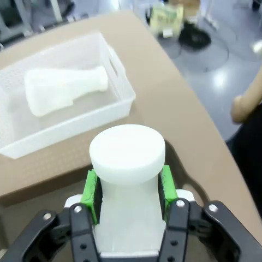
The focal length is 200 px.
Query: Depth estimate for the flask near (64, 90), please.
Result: Approximately 37.4 cm
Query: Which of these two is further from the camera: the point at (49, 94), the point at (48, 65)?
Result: The point at (48, 65)
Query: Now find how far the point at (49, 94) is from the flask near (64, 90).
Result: Approximately 3.0 cm
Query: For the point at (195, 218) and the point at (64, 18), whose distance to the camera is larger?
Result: The point at (64, 18)
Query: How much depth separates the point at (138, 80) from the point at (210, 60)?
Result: Approximately 120.7 cm
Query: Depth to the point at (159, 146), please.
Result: Approximately 13.2 cm
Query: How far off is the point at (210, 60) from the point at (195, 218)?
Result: Approximately 186.2 cm
